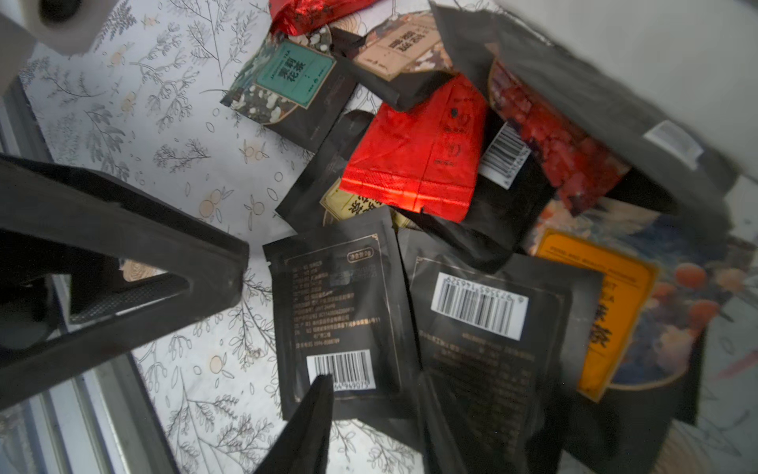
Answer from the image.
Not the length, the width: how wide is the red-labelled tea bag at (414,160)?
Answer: 5 centimetres
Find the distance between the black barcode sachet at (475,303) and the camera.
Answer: 11 centimetres
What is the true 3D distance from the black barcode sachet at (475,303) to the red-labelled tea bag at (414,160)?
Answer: 6 centimetres
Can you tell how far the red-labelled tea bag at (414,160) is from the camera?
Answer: 11 centimetres
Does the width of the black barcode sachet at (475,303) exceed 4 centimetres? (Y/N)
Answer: N
